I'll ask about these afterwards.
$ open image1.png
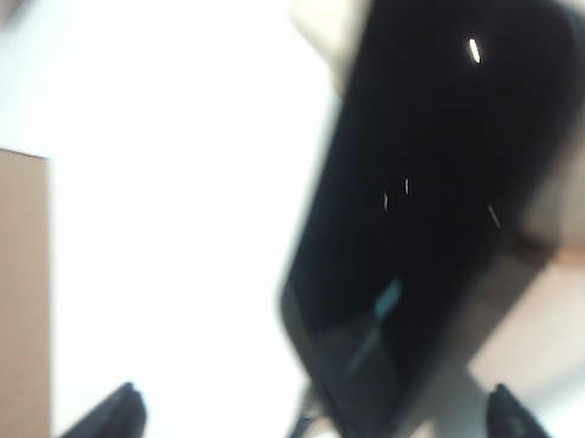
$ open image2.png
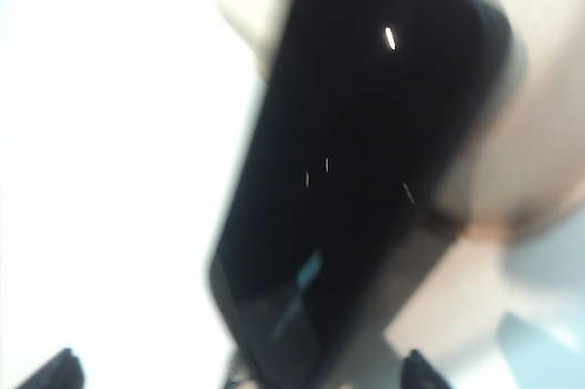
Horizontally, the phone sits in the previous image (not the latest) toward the right.
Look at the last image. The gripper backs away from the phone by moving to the left.
